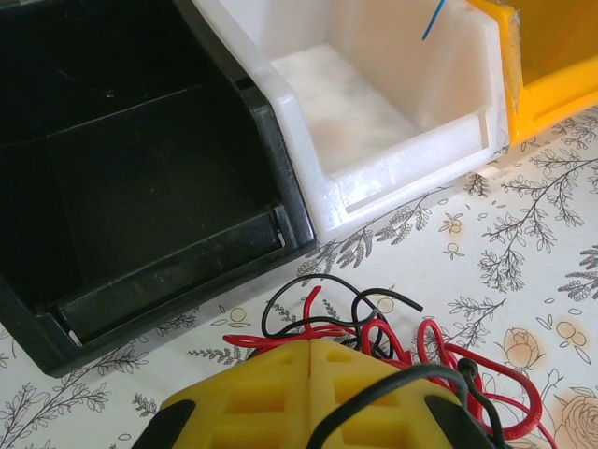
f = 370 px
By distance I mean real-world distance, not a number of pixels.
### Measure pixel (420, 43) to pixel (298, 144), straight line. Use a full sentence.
Measured point to point, pixel (420, 43) and pixel (298, 144) are 122 millimetres apart.

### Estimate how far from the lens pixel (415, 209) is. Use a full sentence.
The distance from the camera to pixel (415, 209) is 212 millimetres.

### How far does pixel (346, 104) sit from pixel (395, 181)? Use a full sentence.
The actual distance between pixel (395, 181) and pixel (346, 104) is close to 102 millimetres.

